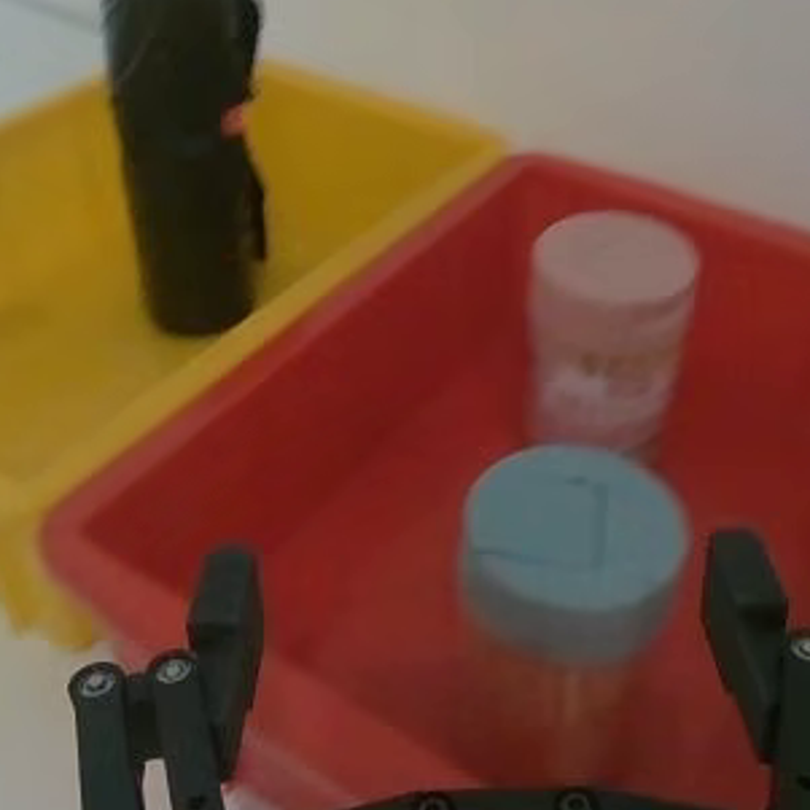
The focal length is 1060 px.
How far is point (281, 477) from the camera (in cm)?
32.4
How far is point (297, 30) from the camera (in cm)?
57.6
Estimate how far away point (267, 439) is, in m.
0.310
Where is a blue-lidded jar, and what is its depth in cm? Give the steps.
Pixel: (577, 555)
Edges: (469, 614), (668, 614)
Size in the image = 668 - 469 = 199 px
Physical size: about 4.3 cm
Depth = focal length * physical size / size in the image = 1060 * 4.3 / 199 = 22.9 cm
